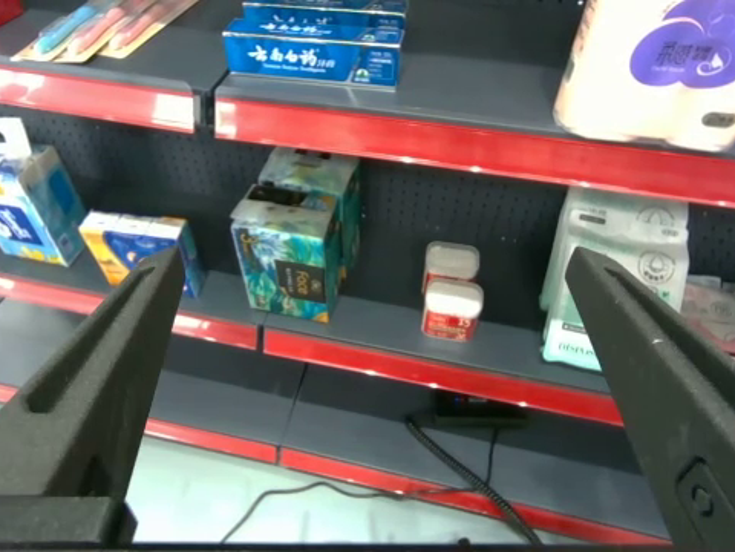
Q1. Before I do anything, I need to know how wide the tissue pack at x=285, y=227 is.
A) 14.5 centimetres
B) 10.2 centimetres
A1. A)

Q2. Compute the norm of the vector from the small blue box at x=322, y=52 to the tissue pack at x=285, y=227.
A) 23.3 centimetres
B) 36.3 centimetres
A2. A)

